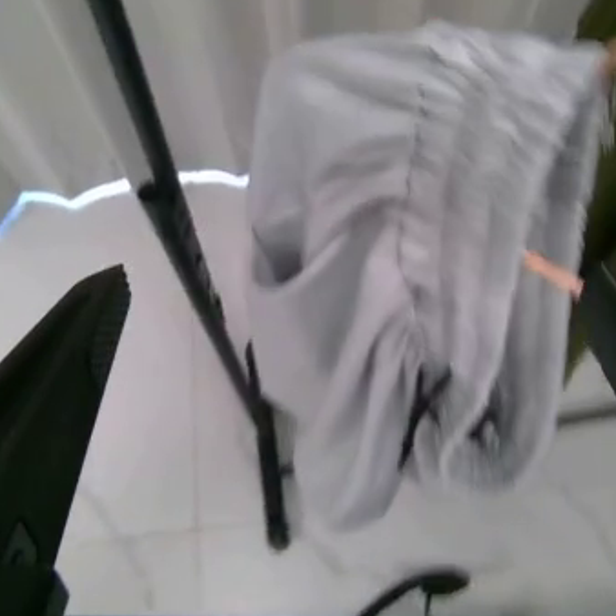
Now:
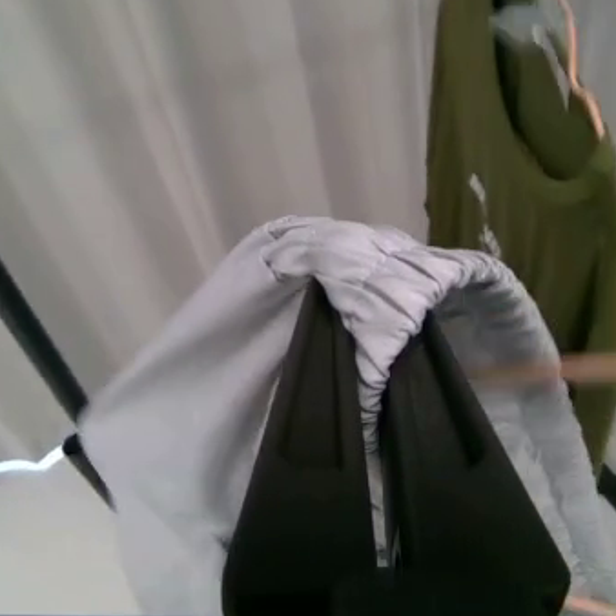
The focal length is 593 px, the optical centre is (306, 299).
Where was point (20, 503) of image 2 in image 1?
[52, 234]
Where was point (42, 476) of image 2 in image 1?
[73, 213]
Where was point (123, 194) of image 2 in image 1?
out of view
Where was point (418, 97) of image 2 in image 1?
out of view
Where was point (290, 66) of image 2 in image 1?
out of view
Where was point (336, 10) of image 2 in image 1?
out of view
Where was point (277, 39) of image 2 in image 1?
out of view
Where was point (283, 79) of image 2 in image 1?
out of view
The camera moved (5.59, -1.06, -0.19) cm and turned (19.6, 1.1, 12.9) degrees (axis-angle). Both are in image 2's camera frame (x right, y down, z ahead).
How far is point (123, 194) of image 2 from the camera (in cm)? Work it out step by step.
Match in image 1: out of view, so can't triangulate
Depth by eye ≈ 109.9 cm
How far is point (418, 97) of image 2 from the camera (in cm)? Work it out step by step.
Match in image 1: out of view, so can't triangulate
Depth by eye ≈ 113.1 cm
